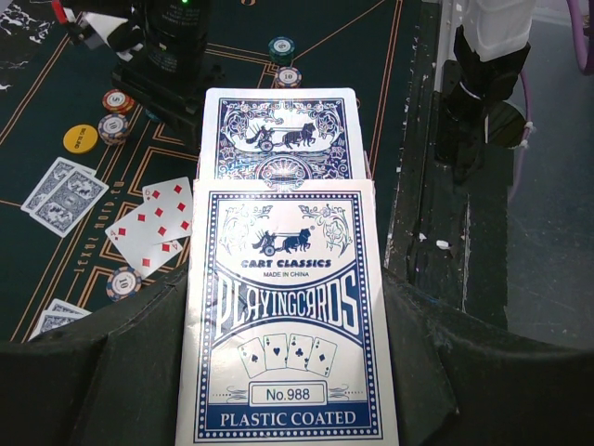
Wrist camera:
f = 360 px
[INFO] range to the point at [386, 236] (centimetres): 48.5
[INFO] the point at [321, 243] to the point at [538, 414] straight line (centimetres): 9.8
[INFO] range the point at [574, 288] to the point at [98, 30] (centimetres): 63.8
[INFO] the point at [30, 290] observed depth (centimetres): 43.7
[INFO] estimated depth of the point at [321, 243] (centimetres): 12.6
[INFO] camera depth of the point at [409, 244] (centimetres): 48.5
